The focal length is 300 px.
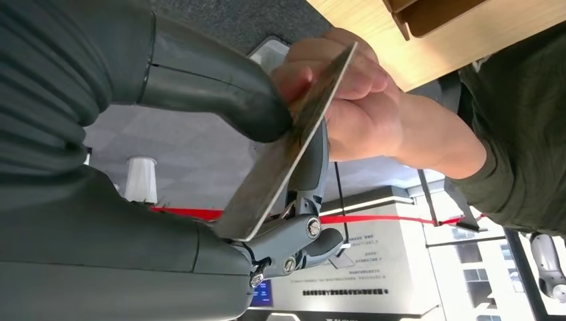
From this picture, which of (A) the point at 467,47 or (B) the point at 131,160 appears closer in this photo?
(A) the point at 467,47

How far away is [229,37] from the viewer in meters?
1.567

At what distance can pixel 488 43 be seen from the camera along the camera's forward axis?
539 mm

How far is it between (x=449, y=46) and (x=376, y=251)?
20.622 feet

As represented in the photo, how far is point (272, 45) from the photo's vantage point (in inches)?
63.84

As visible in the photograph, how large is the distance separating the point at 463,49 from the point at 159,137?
101.03 inches

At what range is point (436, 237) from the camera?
19.757 feet

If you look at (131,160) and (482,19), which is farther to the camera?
(131,160)

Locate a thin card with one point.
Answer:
(294, 140)

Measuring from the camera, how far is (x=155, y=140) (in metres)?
2.723

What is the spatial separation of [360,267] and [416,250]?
1.207 m

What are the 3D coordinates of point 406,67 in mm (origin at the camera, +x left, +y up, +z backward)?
(-242, 180, -586)

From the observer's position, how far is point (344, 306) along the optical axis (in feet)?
21.213

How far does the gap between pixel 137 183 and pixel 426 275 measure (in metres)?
5.533

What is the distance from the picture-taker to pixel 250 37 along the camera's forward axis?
1589 mm

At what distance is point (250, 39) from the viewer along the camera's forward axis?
1.604 meters

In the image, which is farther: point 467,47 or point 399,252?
point 399,252

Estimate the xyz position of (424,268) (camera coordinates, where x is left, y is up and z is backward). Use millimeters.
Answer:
(-2792, -2167, -5880)
